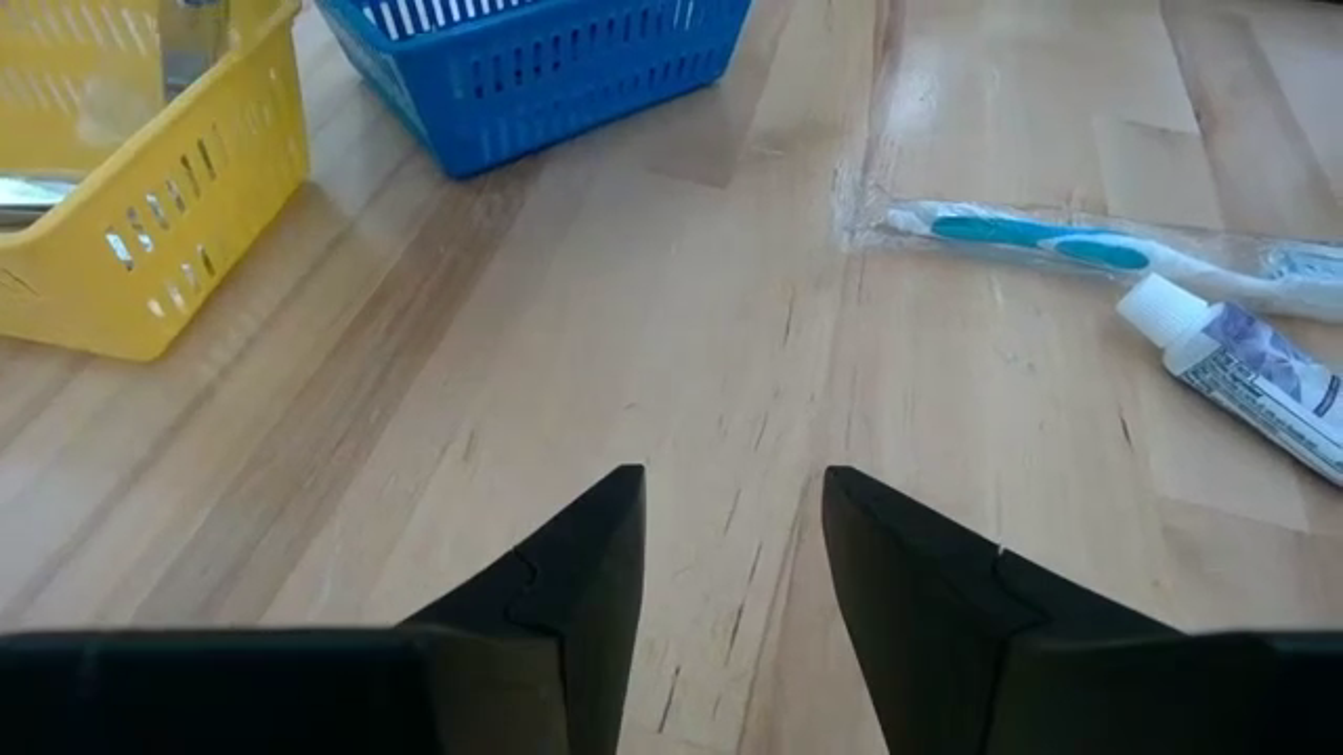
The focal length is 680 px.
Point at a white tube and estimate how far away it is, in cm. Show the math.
Pixel: (1232, 357)
Opposite edges: (1223, 405), (1273, 330)
Size in pixels = √((1273 − 1223)² + (405 − 330)²) = 90 px
Physical size ≈ 2.6 cm
Distance = focal length × physical size / size in pixels = 680 × 2.6 / 90 = 19.6 cm
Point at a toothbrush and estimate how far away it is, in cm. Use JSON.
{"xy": [1304, 294], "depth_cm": 22.3}
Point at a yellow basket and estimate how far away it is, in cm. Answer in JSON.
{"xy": [114, 269], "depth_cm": 16.4}
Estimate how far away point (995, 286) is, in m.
0.227
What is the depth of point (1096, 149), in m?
0.279
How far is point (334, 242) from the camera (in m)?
0.220
